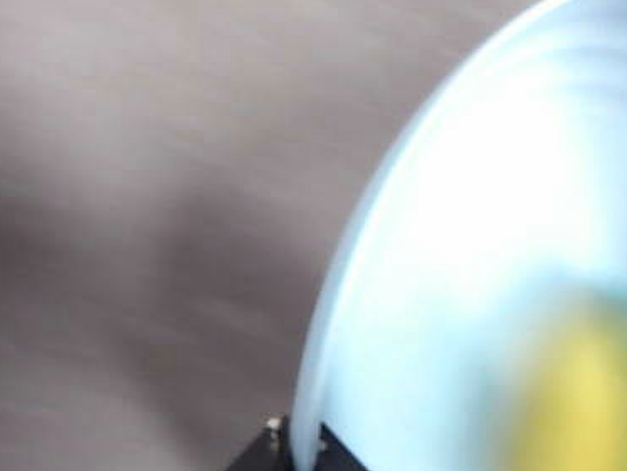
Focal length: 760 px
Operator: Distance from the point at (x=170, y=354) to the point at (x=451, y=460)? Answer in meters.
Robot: 0.126 meters.
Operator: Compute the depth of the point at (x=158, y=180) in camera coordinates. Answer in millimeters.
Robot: 277 millimeters.
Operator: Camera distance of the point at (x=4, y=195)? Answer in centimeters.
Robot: 25.7 centimeters.
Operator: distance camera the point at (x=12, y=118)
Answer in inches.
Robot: 10.6 inches.
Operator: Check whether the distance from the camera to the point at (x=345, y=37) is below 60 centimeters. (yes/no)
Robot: Yes.
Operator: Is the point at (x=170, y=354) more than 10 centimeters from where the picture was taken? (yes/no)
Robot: Yes.
